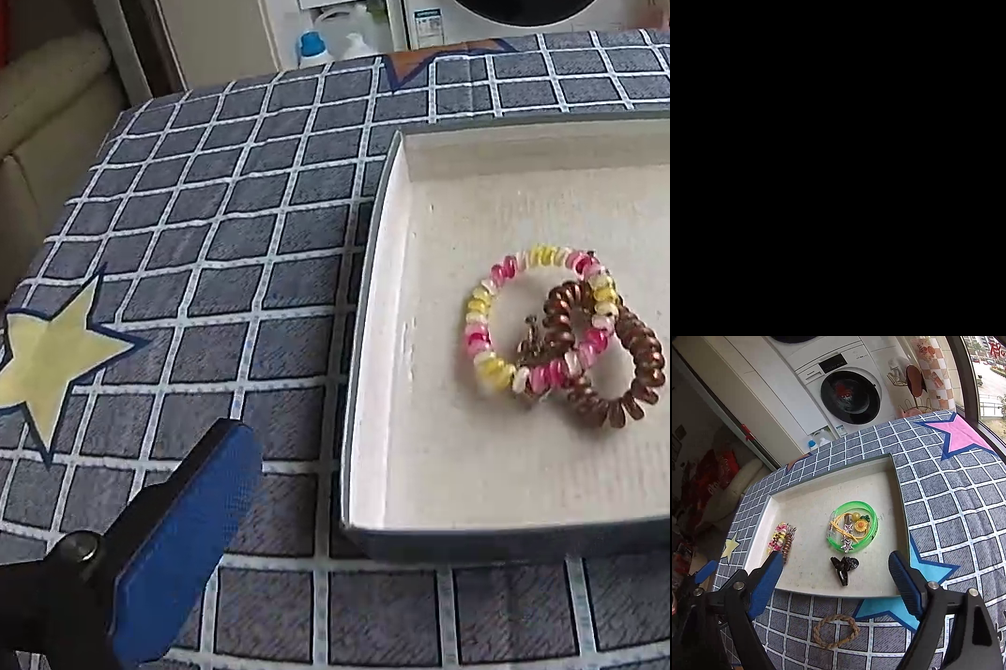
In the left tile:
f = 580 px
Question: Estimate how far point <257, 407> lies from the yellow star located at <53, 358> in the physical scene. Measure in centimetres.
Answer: 14.4 cm.

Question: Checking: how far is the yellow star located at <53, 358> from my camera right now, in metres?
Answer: 0.308 m.

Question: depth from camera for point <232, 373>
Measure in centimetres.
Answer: 26.5 cm.

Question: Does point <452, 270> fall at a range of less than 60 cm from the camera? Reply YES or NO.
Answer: YES.

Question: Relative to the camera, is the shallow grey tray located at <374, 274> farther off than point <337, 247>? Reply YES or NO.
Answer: NO.

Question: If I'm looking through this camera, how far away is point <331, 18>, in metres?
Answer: 1.350 m.

